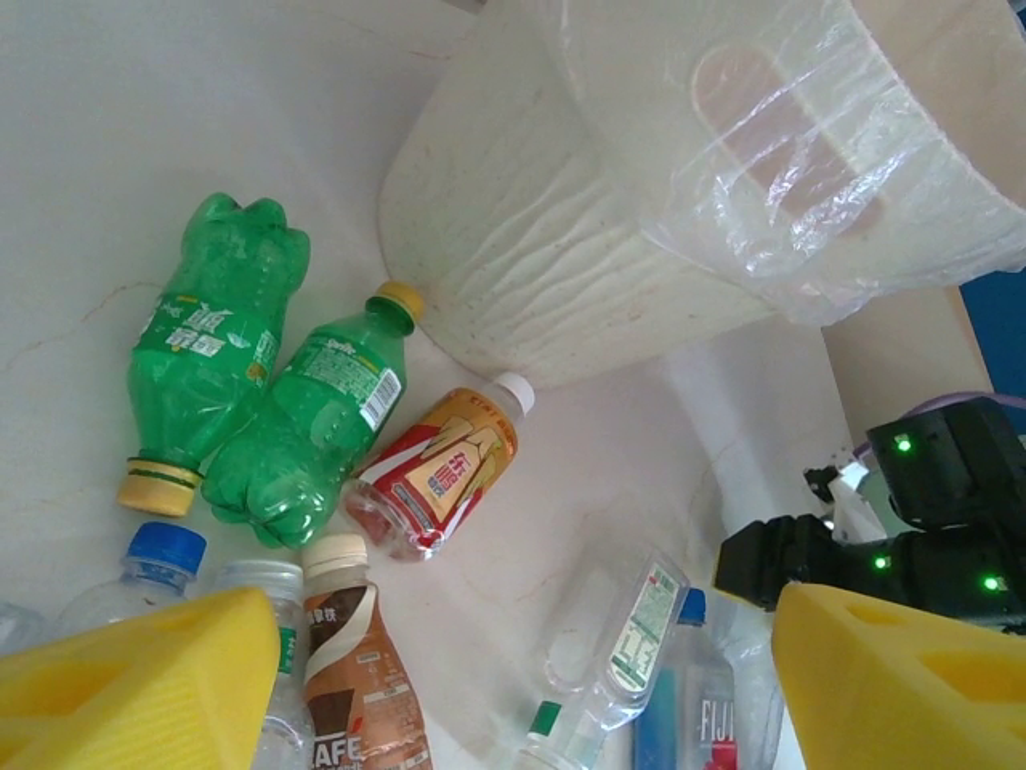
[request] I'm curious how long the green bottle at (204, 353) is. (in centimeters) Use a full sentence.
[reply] In the real world, the longest dimension of the green bottle at (204, 353) is about 16 cm.
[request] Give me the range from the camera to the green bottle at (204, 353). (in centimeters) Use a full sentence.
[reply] The depth at the green bottle at (204, 353) is 28 cm.
